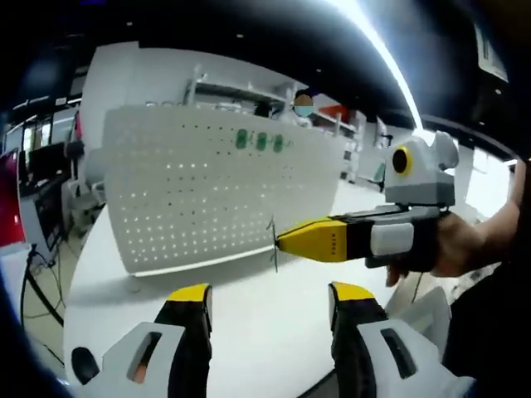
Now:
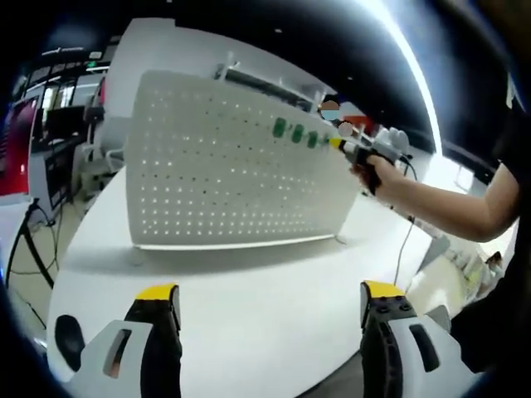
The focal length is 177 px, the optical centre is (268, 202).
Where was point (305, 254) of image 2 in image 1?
[293, 256]
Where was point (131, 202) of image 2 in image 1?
[118, 234]
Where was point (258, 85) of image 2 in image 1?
[228, 94]
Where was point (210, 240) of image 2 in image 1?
[197, 258]
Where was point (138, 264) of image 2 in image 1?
[137, 290]
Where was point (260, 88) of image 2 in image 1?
[231, 96]
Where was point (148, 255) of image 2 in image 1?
[143, 281]
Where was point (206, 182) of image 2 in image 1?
[182, 204]
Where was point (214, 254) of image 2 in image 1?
[204, 270]
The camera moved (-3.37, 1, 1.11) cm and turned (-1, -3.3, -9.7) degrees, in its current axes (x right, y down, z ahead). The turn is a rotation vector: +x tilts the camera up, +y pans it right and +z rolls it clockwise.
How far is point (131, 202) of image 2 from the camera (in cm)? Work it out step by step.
Same point in image 1: (118, 234)
Lens distortion: too large to triangulate
Depth by eye ≈ 27.3 cm
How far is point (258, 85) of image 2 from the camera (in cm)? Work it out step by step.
Same point in image 1: (228, 94)
Lens distortion: too large to triangulate
Depth by eye ≈ 221.2 cm
